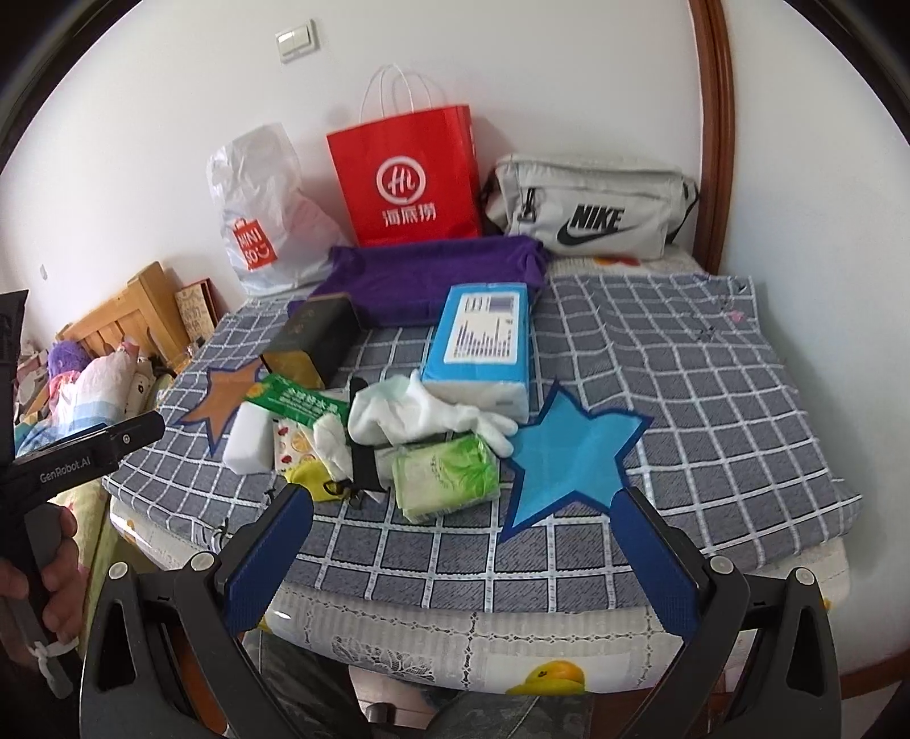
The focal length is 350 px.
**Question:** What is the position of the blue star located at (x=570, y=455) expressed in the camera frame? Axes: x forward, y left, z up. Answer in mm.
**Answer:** (279, -90, -57)

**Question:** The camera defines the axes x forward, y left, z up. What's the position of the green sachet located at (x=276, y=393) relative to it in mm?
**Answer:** (302, 177, -6)

